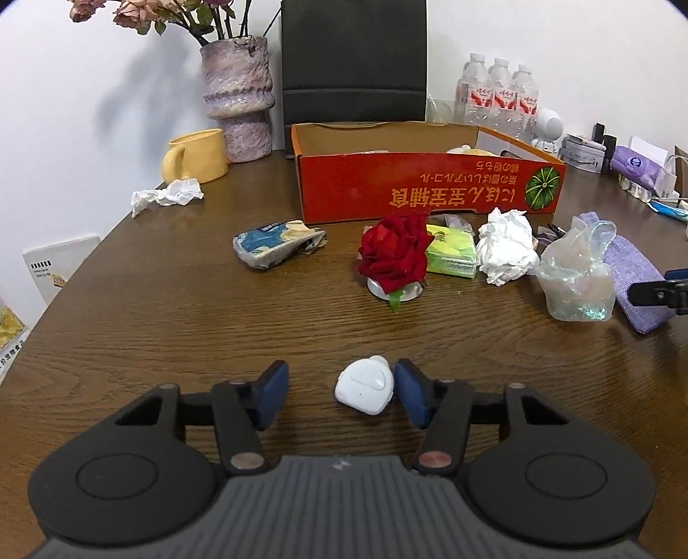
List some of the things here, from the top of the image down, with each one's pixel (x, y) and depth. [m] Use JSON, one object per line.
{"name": "plastic water bottle", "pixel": [527, 90], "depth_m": 0.526}
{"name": "plastic water bottle", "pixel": [474, 92], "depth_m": 0.532}
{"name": "ceramic flower vase", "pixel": [239, 95], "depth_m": 0.460}
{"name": "plastic water bottle", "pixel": [503, 119], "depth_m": 0.573}
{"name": "small white plastic object", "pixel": [548, 126], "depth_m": 0.557}
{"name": "yellow mug", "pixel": [201, 155], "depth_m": 0.435}
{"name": "red cardboard box", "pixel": [345, 171], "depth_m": 0.283}
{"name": "crumpled white tissue", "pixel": [180, 191], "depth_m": 0.393}
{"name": "crumpled white tissue", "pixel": [505, 251], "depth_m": 0.227}
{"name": "green tissue packet", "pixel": [451, 251], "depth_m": 0.232}
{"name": "red rose flower", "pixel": [392, 252], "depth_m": 0.202}
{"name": "clear plastic bag", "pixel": [573, 276], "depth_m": 0.172}
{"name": "small white plastic object", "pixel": [411, 291], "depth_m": 0.214}
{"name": "small white plastic object", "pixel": [366, 385], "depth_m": 0.150}

